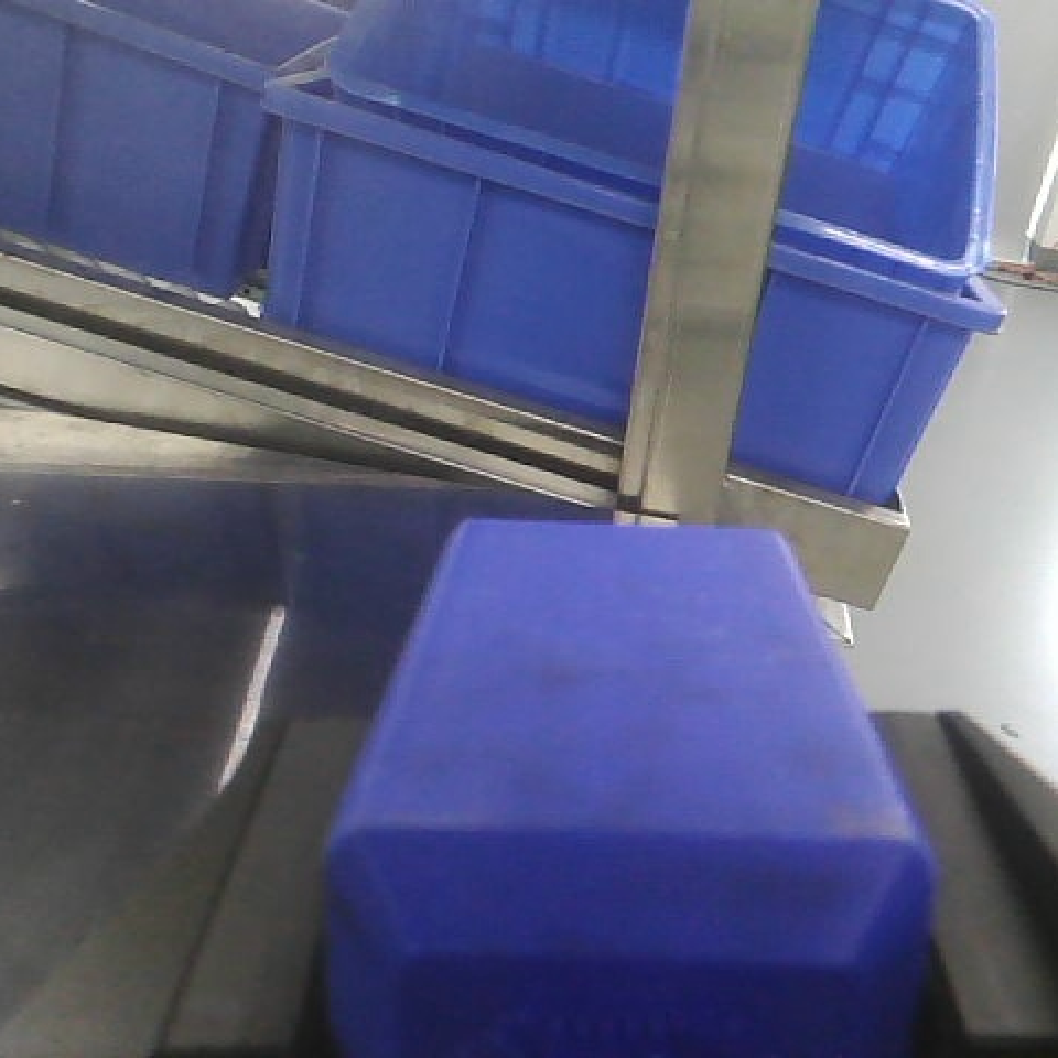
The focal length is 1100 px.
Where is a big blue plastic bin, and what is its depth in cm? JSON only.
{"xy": [624, 827], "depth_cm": 7.2}
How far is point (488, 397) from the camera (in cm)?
71.3
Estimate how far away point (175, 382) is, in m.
0.688
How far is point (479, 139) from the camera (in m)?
0.670
